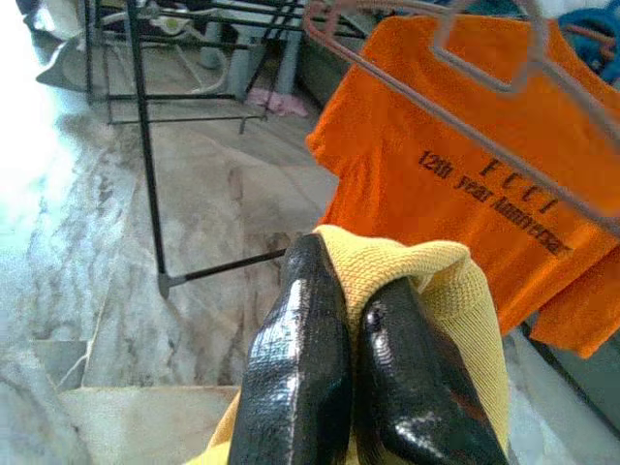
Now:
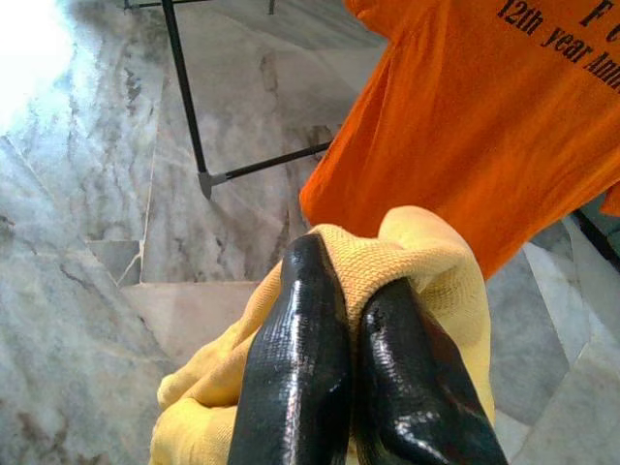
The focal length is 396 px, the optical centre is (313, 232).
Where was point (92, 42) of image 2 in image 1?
[72, 149]
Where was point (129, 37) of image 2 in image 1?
[108, 147]
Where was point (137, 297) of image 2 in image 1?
[74, 403]
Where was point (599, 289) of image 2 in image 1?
[547, 396]
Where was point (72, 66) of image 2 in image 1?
[48, 170]
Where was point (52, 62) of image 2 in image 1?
[30, 166]
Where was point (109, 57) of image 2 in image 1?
[87, 163]
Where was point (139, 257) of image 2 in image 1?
[85, 358]
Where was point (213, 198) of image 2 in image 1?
[170, 298]
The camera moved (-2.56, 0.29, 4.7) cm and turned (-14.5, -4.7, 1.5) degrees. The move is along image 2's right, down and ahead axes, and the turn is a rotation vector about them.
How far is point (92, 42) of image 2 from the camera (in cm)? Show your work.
Same point in image 1: (72, 149)
Lens distortion: small
Without the rotation = (72, 149) rotated by (14.5, 4.7, -1.5) degrees = (93, 49)
Parallax in y = 49 - 42 = 7 px, too small to triangulate
Estimated depth ≈ 103.7 cm
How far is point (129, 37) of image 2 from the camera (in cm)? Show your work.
Same point in image 1: (108, 147)
Lens distortion: small
Without the rotation = (108, 147) rotated by (14.5, 4.7, -1.5) degrees = (128, 45)
Parallax in y = 45 - 37 = 8 px, too small to triangulate
Estimated depth ≈ 107.7 cm
